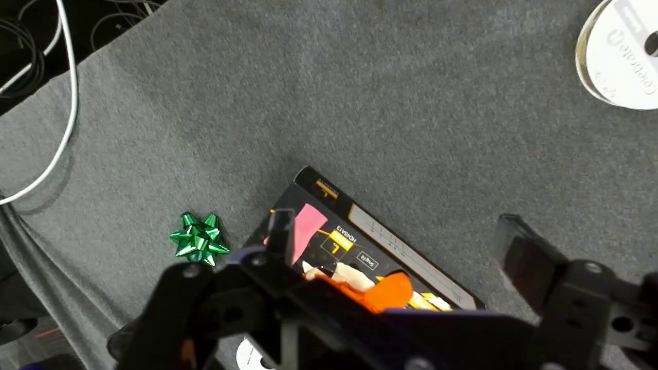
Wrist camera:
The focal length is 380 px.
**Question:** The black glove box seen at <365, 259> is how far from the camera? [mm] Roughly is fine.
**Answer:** 352mm

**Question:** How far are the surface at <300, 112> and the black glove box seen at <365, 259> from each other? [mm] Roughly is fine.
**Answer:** 159mm

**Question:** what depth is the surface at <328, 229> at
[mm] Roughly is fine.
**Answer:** 351mm

